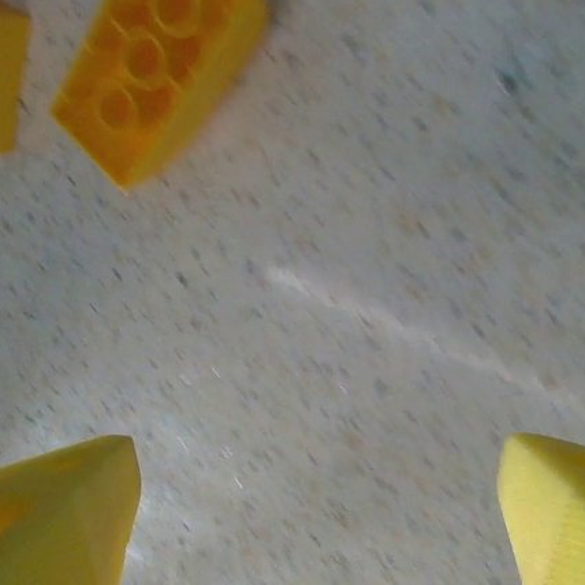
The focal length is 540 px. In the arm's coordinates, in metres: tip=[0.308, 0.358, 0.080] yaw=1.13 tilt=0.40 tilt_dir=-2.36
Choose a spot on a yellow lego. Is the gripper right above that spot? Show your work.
Yellow lego: at (181, 21)
Where the gripper would land: (404, 314)
Offset right in the image ≈ -0.051 m
Offset up in the image ≈ 0.077 m
Image right, in the arm's axes = (cos(yaw), sin(yaw)) = (cos(1.13), sin(1.13)) = (0.427, 0.904)
Image up, in the arm's axes = (-sin(yaw), cos(yaw)) = (-0.904, 0.427)
Move = offset right * image right + offset up * image up = -0.051 * (0.427, 0.904) + 0.077 * (-0.904, 0.427) = (-0.091, -0.013) m
New position = tip + move = (0.308, 0.358) + (-0.091, -0.013) = (0.217, 0.345) m
Distance to move = sqrt((-0.091)^2 + (-0.013)^2) = 0.092 m
Lined up (within 0.02 m)? 0.092 >= 0.02, so no
